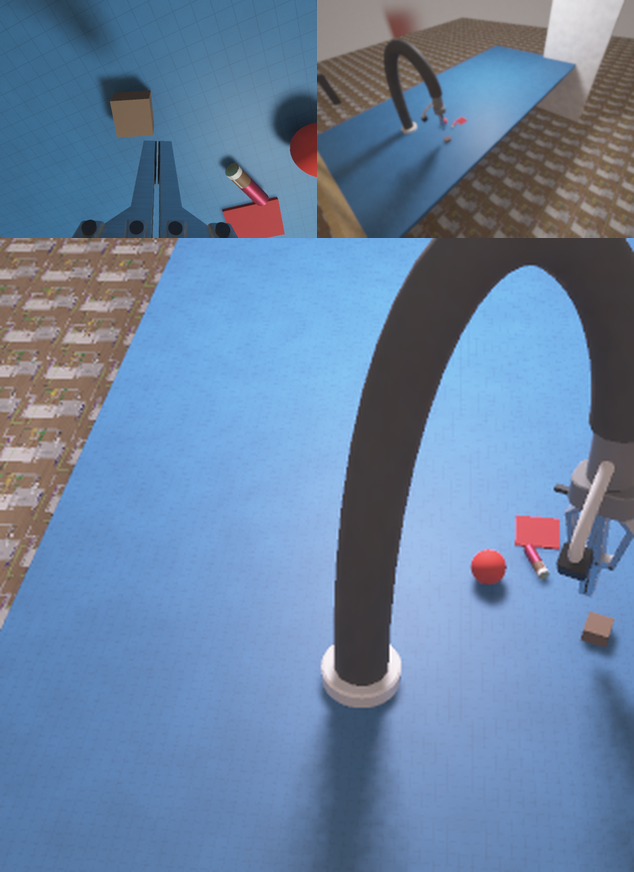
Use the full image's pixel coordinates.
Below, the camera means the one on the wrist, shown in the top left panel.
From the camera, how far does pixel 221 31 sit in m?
0.156

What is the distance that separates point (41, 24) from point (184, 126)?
0.434ft

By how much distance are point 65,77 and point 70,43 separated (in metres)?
0.026

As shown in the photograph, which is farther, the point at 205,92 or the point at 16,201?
the point at 16,201

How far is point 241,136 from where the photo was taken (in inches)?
7.65

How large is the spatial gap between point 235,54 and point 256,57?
16 millimetres

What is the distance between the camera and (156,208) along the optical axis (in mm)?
237

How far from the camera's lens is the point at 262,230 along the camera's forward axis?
244 millimetres

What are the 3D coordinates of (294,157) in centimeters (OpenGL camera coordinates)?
(10.6, -3.0, -17.4)

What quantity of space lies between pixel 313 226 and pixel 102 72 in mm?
272

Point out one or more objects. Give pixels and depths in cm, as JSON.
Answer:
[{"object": "block", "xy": [132, 113], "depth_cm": 16.7}, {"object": "tile", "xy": [255, 219], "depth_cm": 23.7}, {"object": "battery", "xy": [246, 184], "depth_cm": 20.1}]

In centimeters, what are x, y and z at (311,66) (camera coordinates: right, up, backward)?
(11.4, 3.9, -16.5)

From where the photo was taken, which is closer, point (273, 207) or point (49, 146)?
point (49, 146)

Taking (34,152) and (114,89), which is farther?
(34,152)

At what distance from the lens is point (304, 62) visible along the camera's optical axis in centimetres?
16.4

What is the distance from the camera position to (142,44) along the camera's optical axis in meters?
0.162

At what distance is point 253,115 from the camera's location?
185mm

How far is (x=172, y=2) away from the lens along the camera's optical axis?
0.489ft
